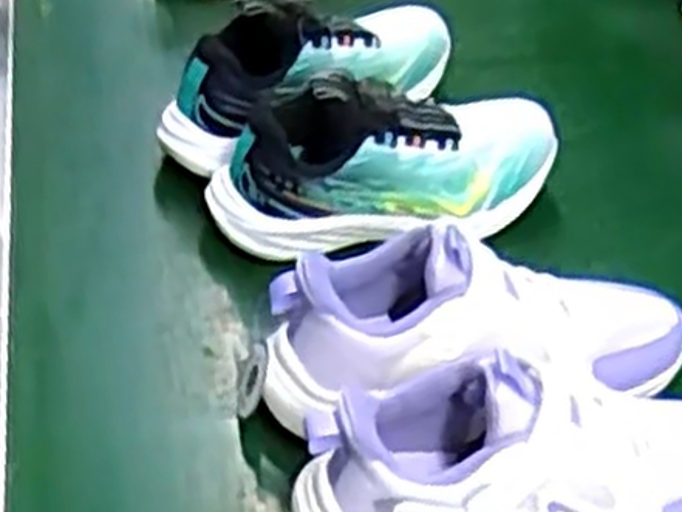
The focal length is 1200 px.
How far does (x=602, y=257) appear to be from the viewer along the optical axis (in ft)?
2.751

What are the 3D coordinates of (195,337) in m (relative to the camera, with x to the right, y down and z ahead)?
(-0.090, 0.051, 0.738)

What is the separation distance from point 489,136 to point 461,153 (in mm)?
23

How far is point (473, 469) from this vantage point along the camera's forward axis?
1.937 feet

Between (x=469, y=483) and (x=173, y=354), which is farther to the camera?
(x=173, y=354)

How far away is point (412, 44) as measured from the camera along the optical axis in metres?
0.876

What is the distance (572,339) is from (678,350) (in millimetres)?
73

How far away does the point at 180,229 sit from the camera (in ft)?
2.678

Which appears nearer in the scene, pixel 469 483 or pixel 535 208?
pixel 469 483

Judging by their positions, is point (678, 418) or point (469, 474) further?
point (678, 418)

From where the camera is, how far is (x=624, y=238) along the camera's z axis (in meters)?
0.857

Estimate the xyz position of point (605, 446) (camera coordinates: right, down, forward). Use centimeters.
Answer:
(13.3, 9.7, 63.6)

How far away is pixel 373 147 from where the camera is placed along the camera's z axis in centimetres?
76.7

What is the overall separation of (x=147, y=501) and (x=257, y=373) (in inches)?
3.85

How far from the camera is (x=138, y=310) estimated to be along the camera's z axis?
2.538ft

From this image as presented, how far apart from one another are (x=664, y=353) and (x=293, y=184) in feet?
0.784

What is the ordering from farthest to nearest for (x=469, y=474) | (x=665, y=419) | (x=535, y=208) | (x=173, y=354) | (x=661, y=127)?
(x=661, y=127)
(x=535, y=208)
(x=173, y=354)
(x=665, y=419)
(x=469, y=474)

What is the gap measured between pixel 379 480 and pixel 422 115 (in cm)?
28.6

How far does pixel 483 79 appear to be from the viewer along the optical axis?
3.003ft

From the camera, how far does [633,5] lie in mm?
1049

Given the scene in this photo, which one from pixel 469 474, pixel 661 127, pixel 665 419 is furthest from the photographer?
pixel 661 127

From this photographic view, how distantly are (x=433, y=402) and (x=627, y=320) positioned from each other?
15.1 centimetres

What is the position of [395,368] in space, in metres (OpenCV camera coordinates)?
(0.028, 0.061, 0.659)
